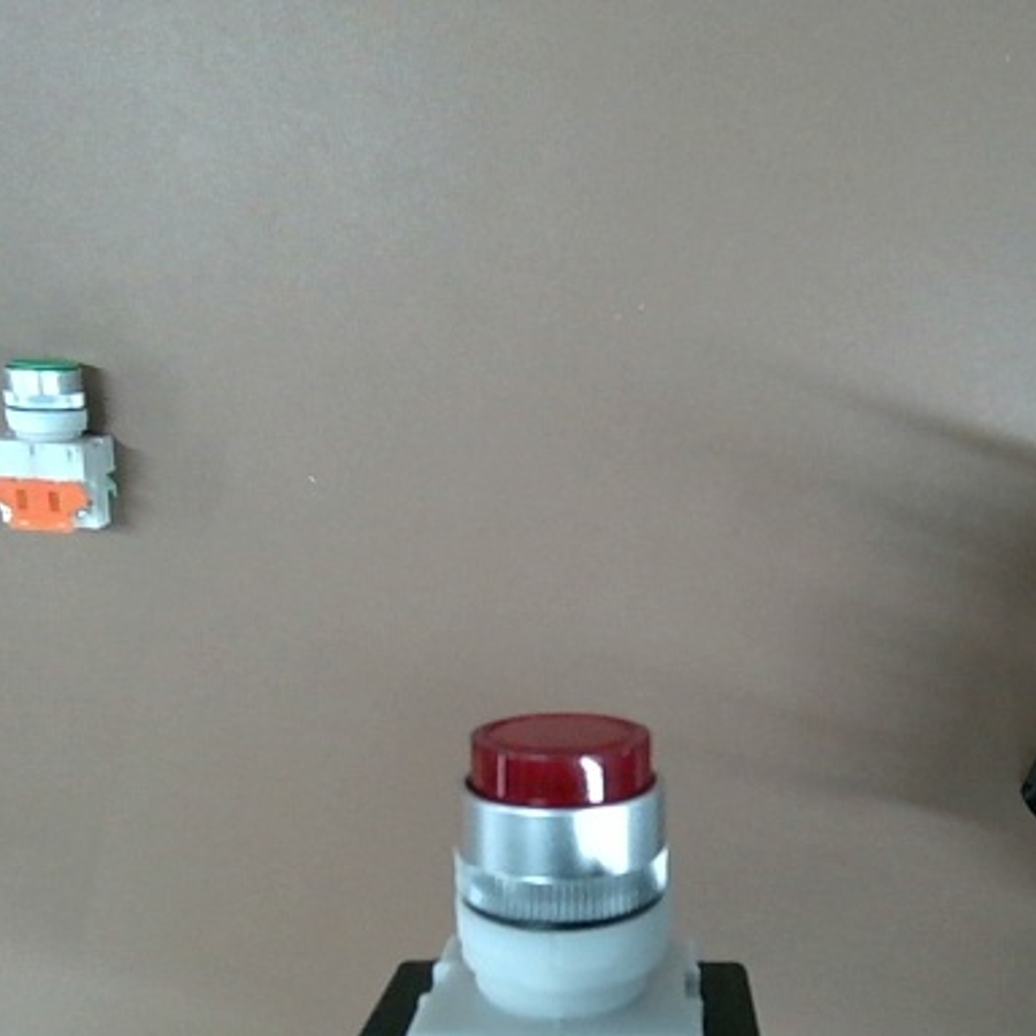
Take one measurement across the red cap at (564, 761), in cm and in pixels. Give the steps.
Actual size ≈ 2.2 cm
Edges: (472, 761), (650, 761)
Apparent size = 650 - 472 = 178 px
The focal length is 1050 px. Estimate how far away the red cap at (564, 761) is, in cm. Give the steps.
Distance = focal length · actual size / apparent size = 1050 · 2.2 / 178 = 13.0 cm
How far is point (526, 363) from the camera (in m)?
0.417
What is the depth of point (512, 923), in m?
0.128
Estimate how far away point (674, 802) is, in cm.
48.6
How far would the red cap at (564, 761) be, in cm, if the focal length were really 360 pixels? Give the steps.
Distance = focal length · actual size / apparent size = 360 · 2.2 / 178 = 4.4 cm
